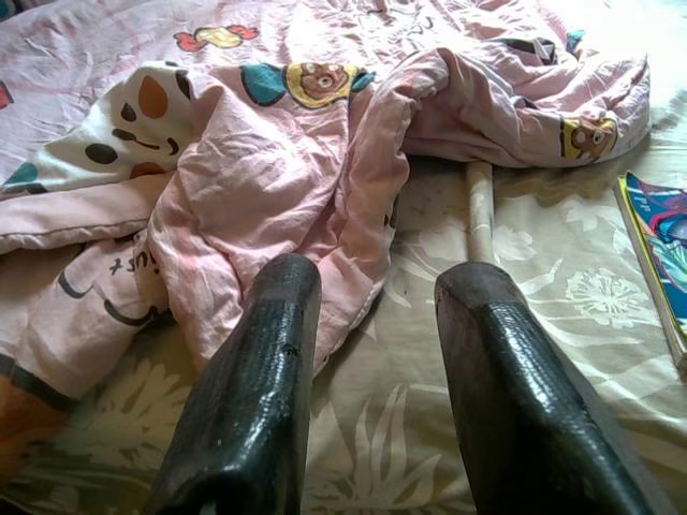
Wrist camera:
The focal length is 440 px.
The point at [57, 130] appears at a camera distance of 16.9 inches.
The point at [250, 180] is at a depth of 12.1 inches.
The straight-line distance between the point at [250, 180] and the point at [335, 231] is 3.0 inches.
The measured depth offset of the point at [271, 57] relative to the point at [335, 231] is 8.8 inches.
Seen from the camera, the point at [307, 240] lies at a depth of 13.3 inches.
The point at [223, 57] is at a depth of 22.2 inches.
